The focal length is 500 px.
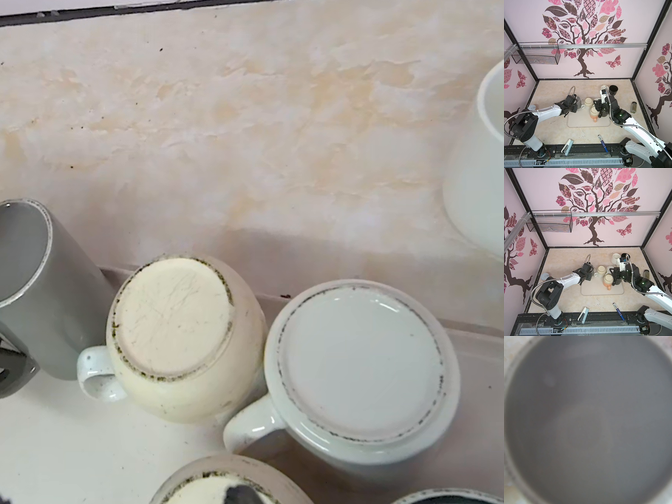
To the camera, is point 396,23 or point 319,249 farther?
point 396,23

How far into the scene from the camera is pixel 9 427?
13.37 inches

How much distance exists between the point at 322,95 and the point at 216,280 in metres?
0.24

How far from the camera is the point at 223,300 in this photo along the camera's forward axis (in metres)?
0.26

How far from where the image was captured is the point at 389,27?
1.556 feet

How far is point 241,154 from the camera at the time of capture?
43.2 centimetres

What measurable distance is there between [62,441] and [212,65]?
35.0 cm

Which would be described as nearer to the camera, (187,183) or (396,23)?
(187,183)

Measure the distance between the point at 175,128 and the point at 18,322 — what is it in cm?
25.0

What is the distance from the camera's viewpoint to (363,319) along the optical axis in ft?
0.86

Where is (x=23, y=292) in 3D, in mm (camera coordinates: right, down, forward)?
(-129, 22, 259)

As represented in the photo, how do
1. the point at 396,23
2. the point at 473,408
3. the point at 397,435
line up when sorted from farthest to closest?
the point at 396,23 → the point at 473,408 → the point at 397,435

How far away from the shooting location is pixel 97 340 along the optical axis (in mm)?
318

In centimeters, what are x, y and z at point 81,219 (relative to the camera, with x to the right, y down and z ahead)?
(-15.4, -2.8, 42.6)

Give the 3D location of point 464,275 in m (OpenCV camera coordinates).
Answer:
(0.124, 0.012, 0.357)

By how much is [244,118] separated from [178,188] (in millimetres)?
85

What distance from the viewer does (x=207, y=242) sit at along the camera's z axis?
1.297ft

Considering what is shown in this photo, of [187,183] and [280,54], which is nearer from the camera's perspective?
[187,183]

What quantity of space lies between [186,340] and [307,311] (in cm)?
6.2

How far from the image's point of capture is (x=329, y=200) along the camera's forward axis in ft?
1.30

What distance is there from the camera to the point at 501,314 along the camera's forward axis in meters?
0.34

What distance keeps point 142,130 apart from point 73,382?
233 mm

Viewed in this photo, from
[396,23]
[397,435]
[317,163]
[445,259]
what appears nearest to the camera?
[397,435]
